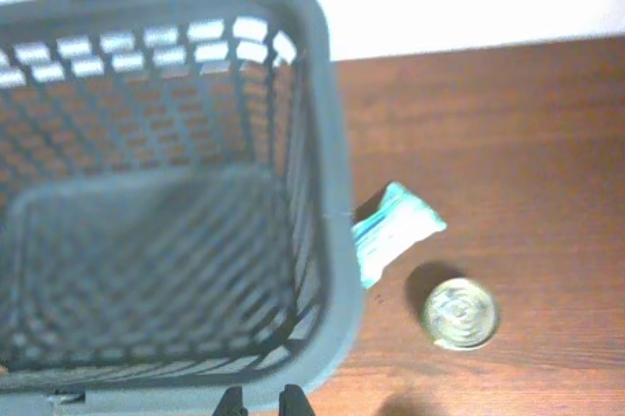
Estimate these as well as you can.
### width of the small round tin can seen at (460, 309)? Roughly is fine.
Something like 75 mm.

### Depth estimate for the small round tin can seen at (460, 309), please. Roughly is fine.
476 mm or so.

